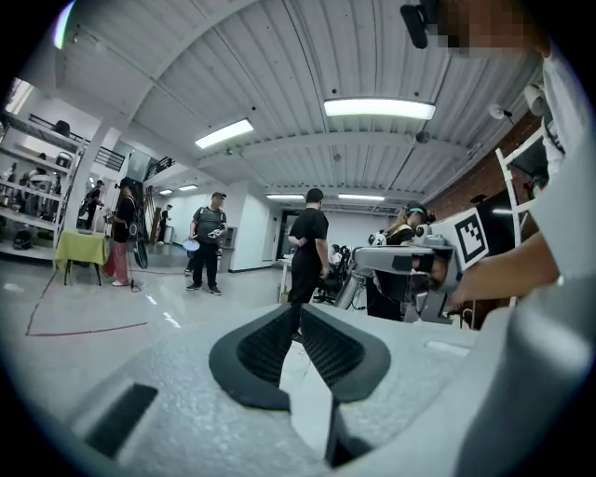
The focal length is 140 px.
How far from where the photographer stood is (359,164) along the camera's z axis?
9.424 ft

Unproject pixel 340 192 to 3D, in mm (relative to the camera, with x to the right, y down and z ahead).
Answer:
(1308, -1371, 4156)

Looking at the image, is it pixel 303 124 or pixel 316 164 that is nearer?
pixel 303 124

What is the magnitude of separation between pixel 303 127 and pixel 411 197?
369.8 cm

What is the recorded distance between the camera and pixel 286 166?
338.9 centimetres

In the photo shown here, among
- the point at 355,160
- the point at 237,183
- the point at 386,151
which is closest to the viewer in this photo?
the point at 386,151

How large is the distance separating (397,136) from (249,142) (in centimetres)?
276.2

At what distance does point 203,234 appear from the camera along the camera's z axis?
6.831 feet

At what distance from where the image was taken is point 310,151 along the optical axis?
2.701 metres

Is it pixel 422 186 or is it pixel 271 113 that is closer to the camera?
pixel 271 113

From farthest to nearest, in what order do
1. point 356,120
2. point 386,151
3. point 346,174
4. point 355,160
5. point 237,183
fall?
point 237,183, point 346,174, point 355,160, point 386,151, point 356,120

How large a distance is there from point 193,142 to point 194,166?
0.895 m

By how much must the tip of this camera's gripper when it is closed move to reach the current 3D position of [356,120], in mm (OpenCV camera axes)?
(893, -1856, 1619)

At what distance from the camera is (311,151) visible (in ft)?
8.850

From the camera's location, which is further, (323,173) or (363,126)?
(323,173)

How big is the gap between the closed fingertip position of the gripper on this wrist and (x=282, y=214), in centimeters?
548.7

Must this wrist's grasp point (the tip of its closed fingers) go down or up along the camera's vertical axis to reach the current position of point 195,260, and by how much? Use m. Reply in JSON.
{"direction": "down", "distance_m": 0.376}

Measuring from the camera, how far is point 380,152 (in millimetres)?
2323

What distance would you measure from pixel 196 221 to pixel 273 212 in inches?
134.44

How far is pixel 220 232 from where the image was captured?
7.093 ft

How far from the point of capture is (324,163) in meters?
3.078

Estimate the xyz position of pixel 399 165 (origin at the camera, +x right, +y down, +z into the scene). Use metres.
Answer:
(2.237, -1.581, 2.535)

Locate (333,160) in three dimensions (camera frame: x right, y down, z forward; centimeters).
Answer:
(80.5, -171.3, 290.1)

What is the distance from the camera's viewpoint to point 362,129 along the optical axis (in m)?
1.894

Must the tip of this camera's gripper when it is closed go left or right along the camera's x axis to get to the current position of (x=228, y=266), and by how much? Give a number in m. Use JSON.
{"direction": "left", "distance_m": 2.071}

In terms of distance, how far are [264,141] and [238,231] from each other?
255.1 cm

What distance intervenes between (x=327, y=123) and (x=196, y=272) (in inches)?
135.16
